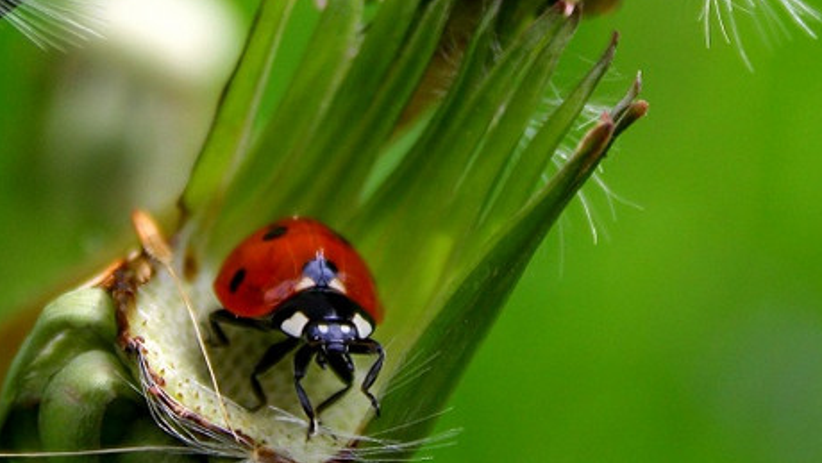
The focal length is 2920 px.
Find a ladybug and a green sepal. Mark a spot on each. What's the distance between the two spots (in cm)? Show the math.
Ladybug: pixel (302, 304), depth ≈ 10.1 cm
Green sepal: pixel (490, 288), depth ≈ 10.0 cm
Difference in the image plane ≈ 0.7 cm
Depth difference = 10.1 - 10.0 = 0.1 cm
Distance = √(difference in the image plane² + depth difference²) = √(0.7² + 0.1²) = 0.7 cm
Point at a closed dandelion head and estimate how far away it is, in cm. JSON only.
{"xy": [310, 283], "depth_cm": 10.2}
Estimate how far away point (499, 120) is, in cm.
10.5
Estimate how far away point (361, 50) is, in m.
0.106
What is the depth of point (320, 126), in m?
0.108
